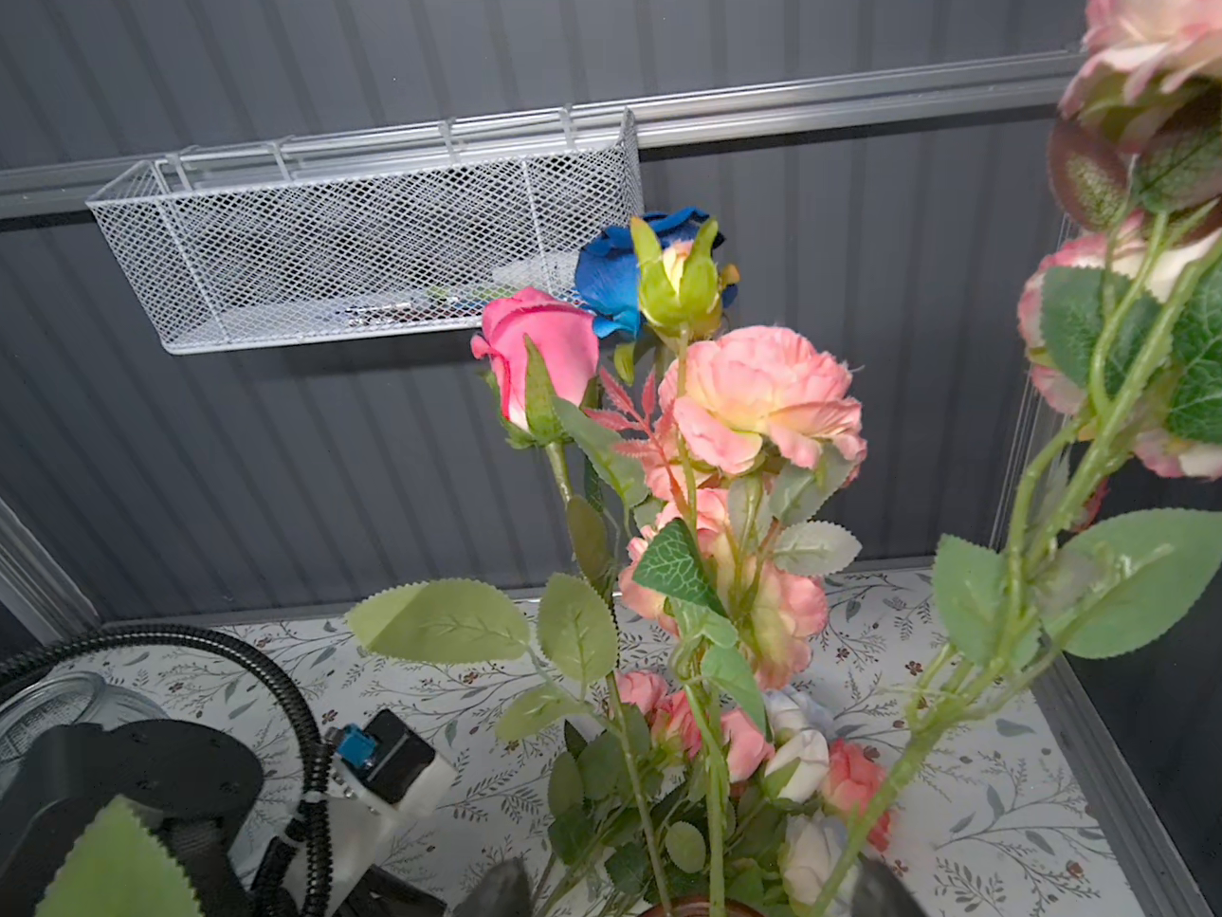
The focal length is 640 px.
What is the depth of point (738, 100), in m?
0.505
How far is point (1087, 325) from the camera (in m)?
0.181
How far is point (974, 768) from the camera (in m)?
0.551
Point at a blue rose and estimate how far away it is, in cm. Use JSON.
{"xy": [607, 272], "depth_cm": 25.5}
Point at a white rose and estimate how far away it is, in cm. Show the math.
Pixel: (810, 758)
Edges: (776, 798), (822, 734)
Size in the image = sqrt((822 - 776)**2 + (798 - 734)**2) = 79 px
Real size ~ 6.0 cm
Distance from the camera = focal length * real size / size in the image = 640 * 6.0 / 79 = 48.6 cm
